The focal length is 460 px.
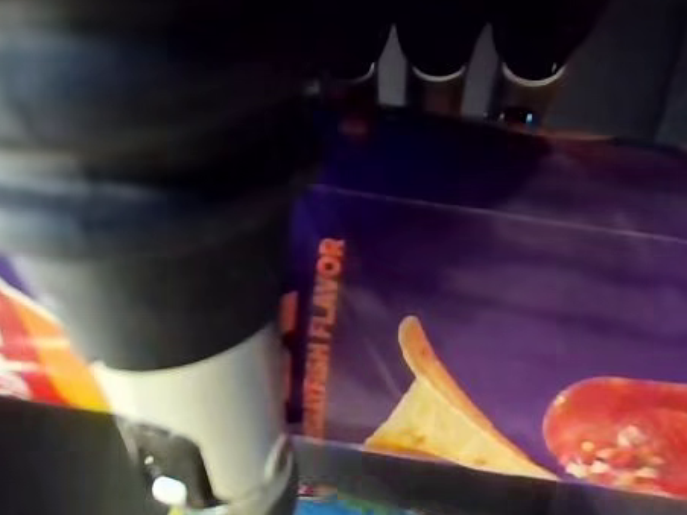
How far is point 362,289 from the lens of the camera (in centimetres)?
8.2

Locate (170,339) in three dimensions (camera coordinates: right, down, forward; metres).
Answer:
(-0.023, 0.011, 0.061)

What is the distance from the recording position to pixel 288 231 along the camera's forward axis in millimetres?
65

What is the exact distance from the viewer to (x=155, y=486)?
0.245 feet

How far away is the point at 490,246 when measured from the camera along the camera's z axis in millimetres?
80

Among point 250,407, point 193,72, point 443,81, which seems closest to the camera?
point 193,72

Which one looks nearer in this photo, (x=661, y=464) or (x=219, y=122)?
(x=219, y=122)

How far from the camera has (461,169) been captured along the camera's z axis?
0.085 metres

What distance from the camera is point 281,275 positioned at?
6.7cm

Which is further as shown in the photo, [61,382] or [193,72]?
[61,382]

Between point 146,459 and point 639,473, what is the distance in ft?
0.284

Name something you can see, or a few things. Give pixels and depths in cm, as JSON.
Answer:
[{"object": "purple chips can", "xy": [558, 310], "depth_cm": 8.0}]

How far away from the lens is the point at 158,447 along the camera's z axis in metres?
0.071

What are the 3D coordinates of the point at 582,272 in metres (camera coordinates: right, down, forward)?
(0.042, 0.003, 0.080)

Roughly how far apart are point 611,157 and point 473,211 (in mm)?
33

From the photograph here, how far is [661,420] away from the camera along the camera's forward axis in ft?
0.268
